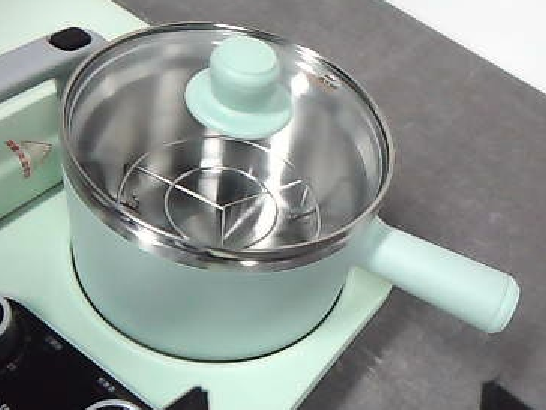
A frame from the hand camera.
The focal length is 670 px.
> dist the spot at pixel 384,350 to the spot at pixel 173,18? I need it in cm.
36.1
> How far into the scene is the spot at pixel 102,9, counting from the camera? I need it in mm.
461
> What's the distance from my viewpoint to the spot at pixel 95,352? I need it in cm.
33.8
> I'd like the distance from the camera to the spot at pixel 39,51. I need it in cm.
36.8
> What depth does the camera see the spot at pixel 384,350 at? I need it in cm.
42.9
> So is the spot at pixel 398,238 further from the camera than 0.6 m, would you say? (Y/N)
N.
